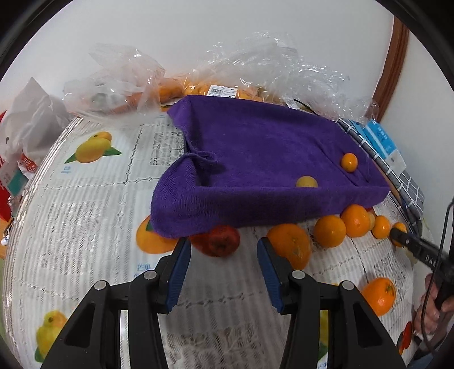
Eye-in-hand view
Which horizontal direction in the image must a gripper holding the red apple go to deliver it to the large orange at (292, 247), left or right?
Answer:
Right
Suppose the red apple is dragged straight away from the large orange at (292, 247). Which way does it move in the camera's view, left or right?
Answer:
Left
